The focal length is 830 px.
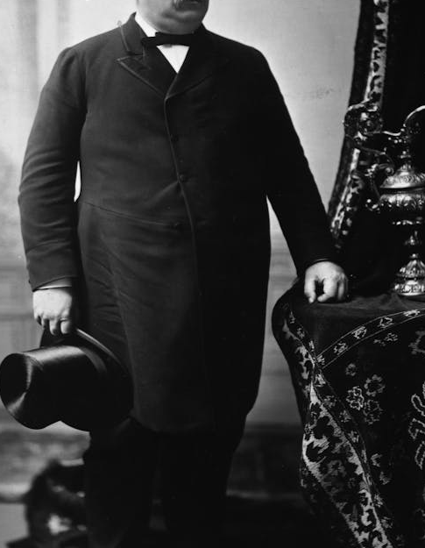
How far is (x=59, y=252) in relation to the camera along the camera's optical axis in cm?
183

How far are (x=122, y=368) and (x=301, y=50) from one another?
2.69ft

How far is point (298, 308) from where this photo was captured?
1816 mm

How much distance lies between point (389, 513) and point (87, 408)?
0.67 metres

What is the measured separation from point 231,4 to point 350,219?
55cm

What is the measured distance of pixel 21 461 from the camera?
188 cm

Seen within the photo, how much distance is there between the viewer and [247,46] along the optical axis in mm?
1853

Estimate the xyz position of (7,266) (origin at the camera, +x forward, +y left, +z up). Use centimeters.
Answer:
(185, 46, 2)

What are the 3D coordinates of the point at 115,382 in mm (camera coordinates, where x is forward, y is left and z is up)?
(1819, 213, -238)

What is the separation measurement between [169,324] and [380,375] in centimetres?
46

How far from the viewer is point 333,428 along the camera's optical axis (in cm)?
170

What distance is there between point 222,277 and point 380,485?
541mm

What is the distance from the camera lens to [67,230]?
1.84 m

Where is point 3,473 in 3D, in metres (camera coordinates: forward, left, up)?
(1.88, 0.47, -0.45)

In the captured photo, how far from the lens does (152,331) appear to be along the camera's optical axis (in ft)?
5.95

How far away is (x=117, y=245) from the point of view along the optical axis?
5.99ft

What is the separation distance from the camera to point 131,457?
6.06 ft

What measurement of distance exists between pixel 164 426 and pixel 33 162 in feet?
2.15
